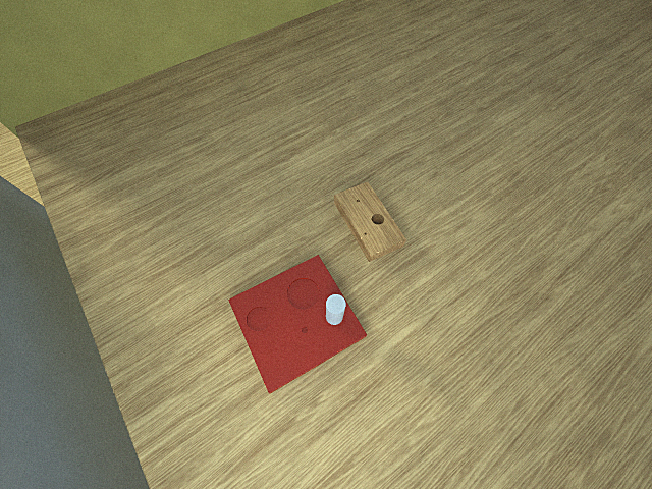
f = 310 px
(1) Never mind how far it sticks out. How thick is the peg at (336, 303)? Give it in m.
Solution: 0.023
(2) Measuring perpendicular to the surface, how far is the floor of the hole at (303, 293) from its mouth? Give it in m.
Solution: 0.004
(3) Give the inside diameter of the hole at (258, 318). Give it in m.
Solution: 0.033
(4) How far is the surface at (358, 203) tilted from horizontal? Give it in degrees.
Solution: 1
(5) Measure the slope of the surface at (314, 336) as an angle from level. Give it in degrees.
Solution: 0
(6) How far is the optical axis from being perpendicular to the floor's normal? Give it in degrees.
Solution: 63
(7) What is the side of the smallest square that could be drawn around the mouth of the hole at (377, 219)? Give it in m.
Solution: 0.020
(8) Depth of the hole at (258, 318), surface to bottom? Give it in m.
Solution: 0.003
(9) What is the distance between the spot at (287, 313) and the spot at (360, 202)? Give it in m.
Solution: 0.204
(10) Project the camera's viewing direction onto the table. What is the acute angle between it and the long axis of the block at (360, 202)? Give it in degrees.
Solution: 26
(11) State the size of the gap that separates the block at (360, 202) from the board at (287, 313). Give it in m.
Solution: 0.063
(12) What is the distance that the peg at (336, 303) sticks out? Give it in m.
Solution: 0.058
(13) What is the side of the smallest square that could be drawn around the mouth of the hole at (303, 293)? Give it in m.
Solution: 0.045
